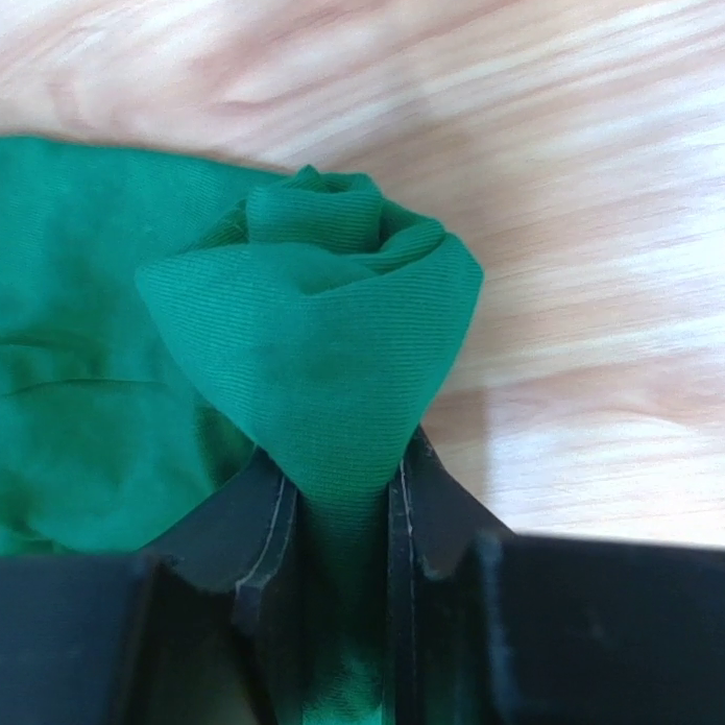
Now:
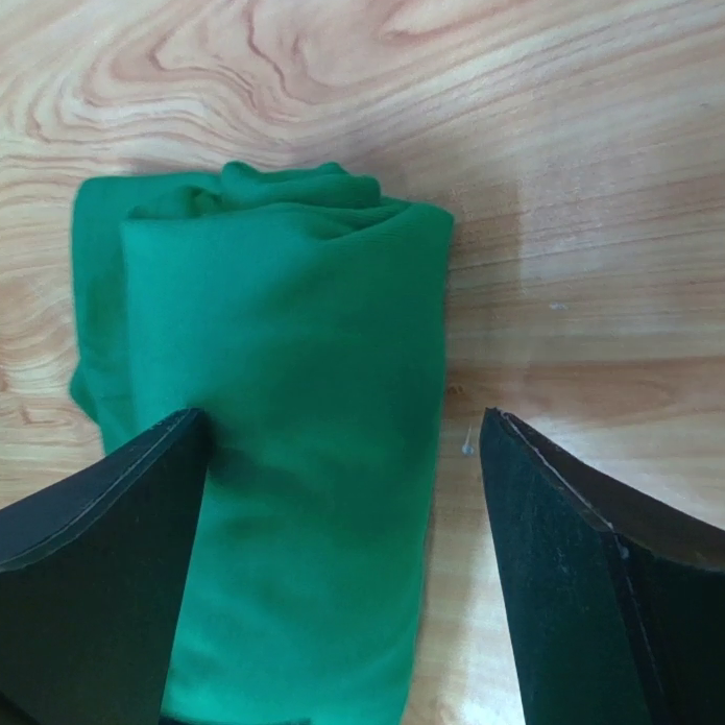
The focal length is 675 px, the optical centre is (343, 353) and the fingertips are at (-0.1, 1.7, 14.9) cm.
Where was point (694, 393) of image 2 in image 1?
[560, 402]
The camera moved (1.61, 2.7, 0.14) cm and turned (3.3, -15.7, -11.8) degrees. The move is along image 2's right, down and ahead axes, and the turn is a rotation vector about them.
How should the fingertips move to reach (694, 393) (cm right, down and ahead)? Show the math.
In image 1: (560, 402)
Lens distortion: small
Corrected for the turn = (560, 402) rotated by (-3.3, 15.7, 11.8) degrees = (769, 522)
Shift in y = 522 - 393 = 129 px
Pixels from centre = 522 - 353 = 169 px
Depth = (focal length * move down - pixels from centre * move ahead) / shift = (675 * 2.7 - 169 * 0.14) / 129 = (1822.5 - 23.66) / 129 = 1798.84 / 129 = 13.9 cm
Right of the camera = (x - centre x) * depth / focal length = (694 - 343) * 13.9 / 675 = 7.2 cm
Down from the camera = (y - centre y) * depth / focal length = (393 - 353) * 13.9 / 675 = 0.8 cm
Offset = (right, down, depth) - fingertips = (7.2, 0.8, 13.9) - (-0.1, 1.7, 14.9) = (7.3, -0.9, -1.0) cm
If I closed now, would that point be between the fingertips? no
